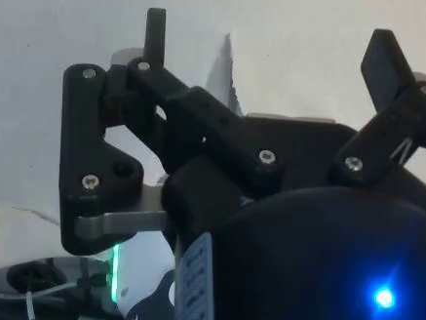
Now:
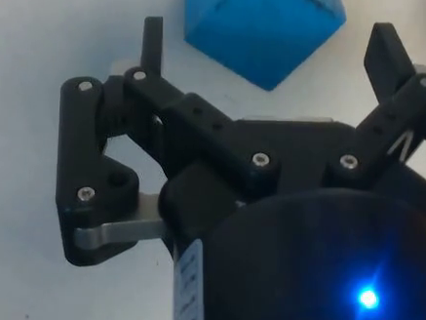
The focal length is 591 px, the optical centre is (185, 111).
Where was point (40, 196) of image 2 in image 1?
out of view
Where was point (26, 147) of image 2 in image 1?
out of view
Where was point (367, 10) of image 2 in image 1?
out of view
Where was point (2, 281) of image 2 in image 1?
out of view
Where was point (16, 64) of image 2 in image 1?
out of view
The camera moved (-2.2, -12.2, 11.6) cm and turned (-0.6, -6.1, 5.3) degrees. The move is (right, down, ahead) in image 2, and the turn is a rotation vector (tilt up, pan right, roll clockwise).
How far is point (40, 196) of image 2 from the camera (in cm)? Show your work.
Same point in image 1: out of view, so can't triangulate
Estimated depth: about 39.7 cm
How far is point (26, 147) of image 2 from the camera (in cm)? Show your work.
Same point in image 1: out of view, so can't triangulate
Estimated depth: about 36.7 cm
